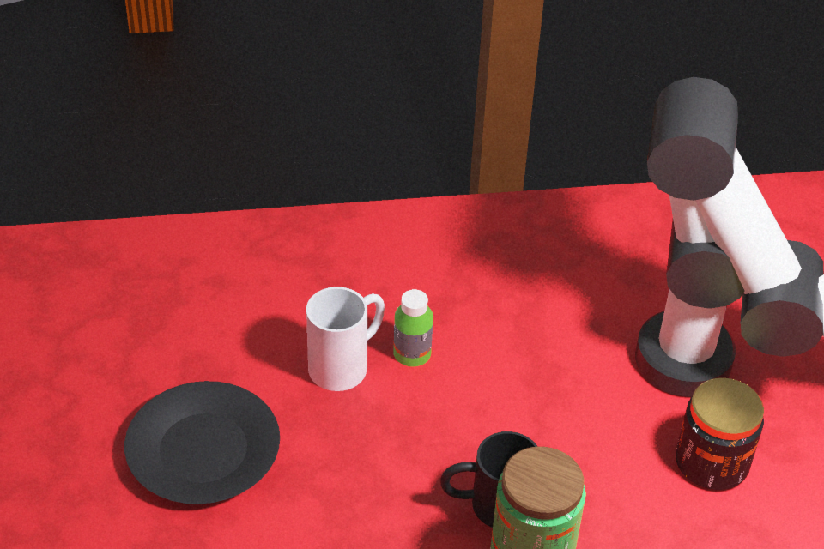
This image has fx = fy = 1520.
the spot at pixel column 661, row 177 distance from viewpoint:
5.1 ft
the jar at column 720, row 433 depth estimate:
5.3 ft
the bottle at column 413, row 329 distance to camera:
5.7 ft
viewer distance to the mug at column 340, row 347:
5.6 ft
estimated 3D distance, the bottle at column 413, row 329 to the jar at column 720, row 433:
1.2 ft
